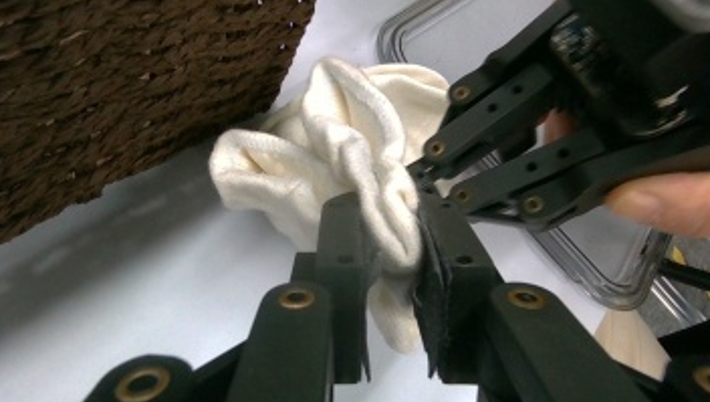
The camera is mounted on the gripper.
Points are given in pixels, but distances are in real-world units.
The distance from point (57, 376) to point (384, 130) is 12 cm.
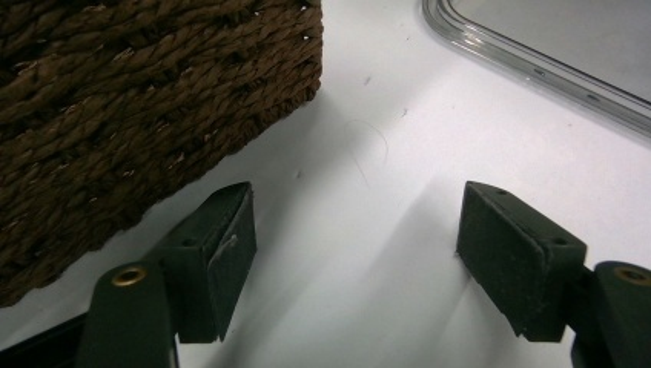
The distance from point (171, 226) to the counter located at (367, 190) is 7 cm.
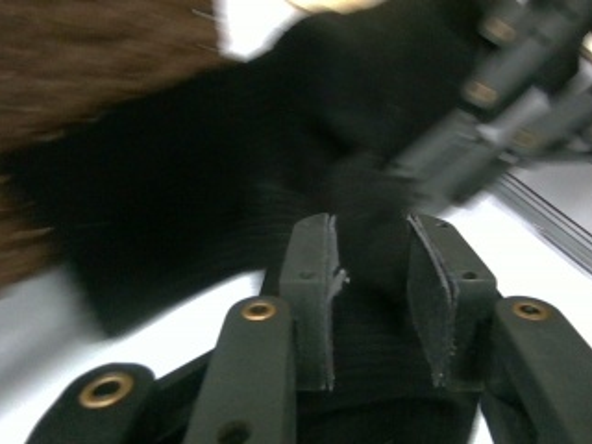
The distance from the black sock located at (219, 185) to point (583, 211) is 16 cm.
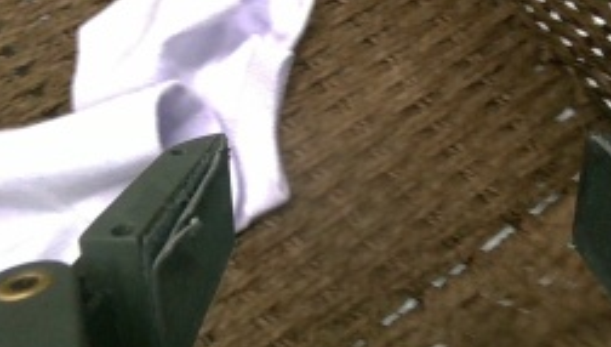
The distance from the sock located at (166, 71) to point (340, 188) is 8 cm.
